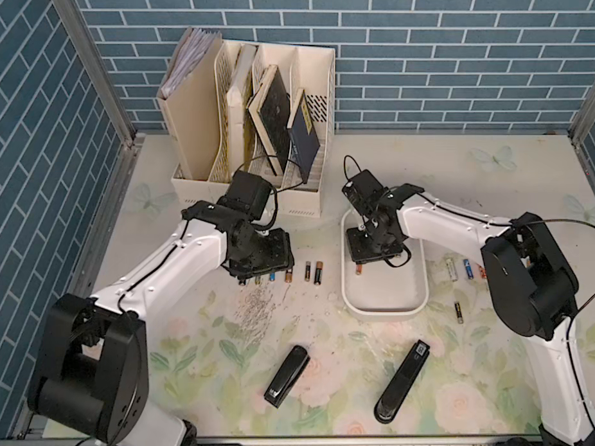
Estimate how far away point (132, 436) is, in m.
0.478
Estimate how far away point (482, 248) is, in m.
0.574
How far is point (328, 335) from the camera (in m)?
0.896
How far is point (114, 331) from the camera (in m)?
0.438
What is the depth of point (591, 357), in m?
0.877
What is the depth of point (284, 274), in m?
0.973
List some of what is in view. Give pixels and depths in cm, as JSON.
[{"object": "dark blue notebook", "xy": [306, 146], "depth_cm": 111.8}, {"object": "long black stapler", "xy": [393, 393], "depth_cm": 78.8}]
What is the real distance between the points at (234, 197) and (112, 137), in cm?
67.4
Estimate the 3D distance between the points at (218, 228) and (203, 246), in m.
0.038
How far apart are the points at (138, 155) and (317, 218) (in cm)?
50.8
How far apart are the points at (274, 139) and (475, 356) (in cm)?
60.1
